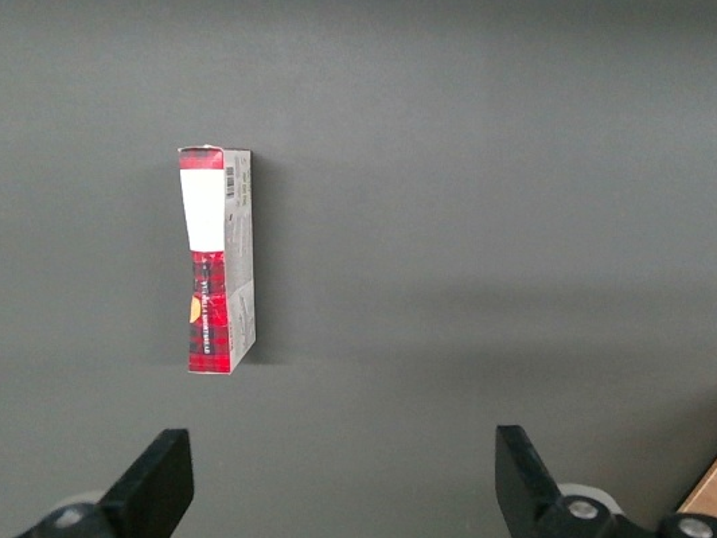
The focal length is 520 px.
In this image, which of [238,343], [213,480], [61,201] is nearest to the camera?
[238,343]

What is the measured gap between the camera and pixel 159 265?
21.87 inches

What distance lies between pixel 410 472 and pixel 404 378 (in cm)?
11.7

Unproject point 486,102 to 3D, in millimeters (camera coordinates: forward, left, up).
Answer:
(511, -127, 165)

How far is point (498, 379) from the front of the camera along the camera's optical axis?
57.4 centimetres

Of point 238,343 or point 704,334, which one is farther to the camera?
point 704,334

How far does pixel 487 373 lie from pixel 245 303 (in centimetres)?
27.2

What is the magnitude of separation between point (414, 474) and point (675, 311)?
1.119ft

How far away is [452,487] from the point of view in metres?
0.604

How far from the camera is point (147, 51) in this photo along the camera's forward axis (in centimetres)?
51.2

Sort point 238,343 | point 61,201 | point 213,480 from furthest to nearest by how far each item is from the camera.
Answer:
point 213,480 → point 61,201 → point 238,343

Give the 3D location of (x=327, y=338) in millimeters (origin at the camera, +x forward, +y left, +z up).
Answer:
(569, 33, -75)

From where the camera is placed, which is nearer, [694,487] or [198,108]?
[198,108]

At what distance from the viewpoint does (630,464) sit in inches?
23.22

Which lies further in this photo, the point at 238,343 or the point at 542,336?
the point at 542,336

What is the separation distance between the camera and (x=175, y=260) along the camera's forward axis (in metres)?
0.553

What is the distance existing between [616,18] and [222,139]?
1.327ft

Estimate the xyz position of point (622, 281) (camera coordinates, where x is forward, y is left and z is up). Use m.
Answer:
(0.544, -0.281, -0.014)

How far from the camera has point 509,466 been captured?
0.120m

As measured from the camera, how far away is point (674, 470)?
59.0 cm

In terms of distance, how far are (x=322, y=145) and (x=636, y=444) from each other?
0.484m

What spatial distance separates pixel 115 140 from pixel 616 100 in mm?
502

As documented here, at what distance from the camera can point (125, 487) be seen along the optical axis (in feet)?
0.366
